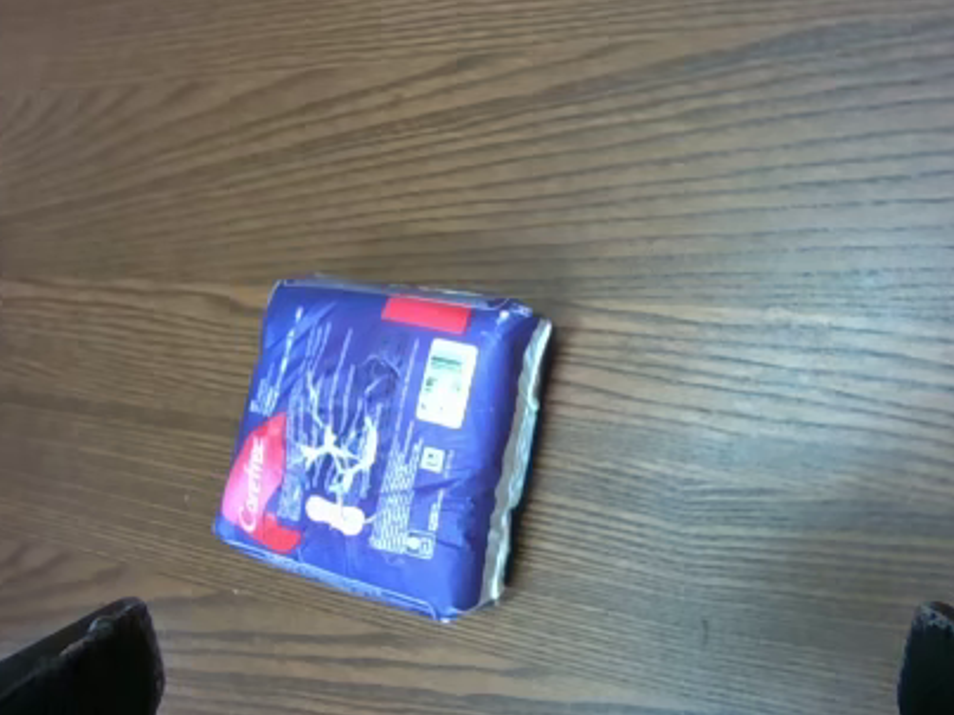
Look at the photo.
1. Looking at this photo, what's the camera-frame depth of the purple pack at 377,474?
~30.4 centimeters
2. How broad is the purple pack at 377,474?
~12.4 centimeters
